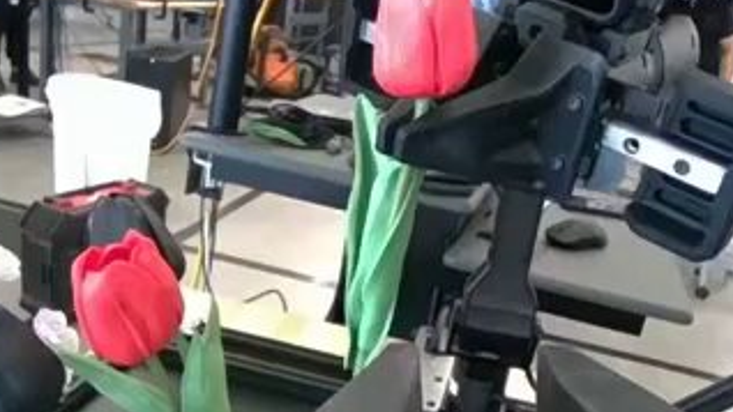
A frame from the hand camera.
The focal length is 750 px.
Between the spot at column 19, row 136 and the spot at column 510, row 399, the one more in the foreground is the spot at column 510, row 399.
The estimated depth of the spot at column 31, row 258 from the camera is 247 centimetres.
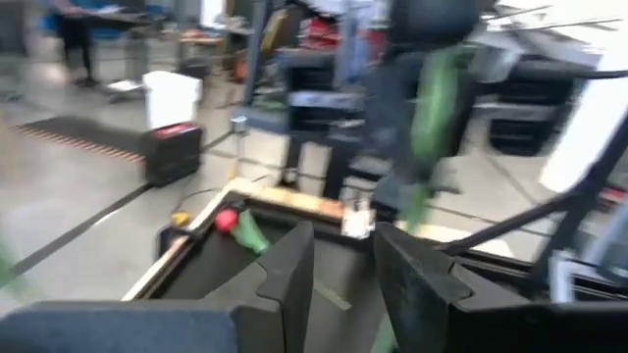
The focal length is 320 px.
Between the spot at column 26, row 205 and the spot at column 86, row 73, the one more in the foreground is the spot at column 26, row 205.
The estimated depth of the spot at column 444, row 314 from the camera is 6 centimetres.
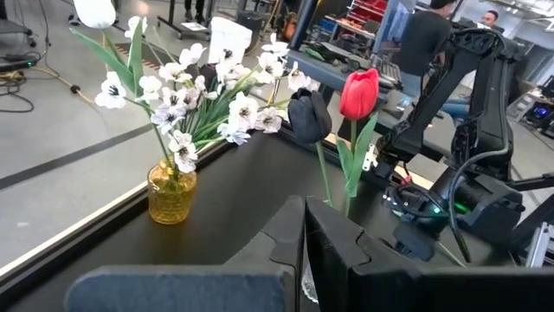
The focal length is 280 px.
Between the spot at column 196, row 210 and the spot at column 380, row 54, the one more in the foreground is the spot at column 196, row 210.
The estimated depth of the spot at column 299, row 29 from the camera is 110 centimetres.
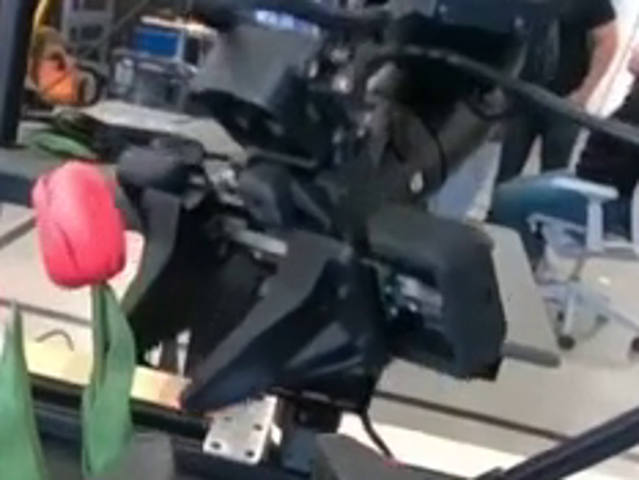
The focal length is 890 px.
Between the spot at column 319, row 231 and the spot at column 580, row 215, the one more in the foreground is the spot at column 319, row 231.
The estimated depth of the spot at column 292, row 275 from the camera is 32 centimetres.
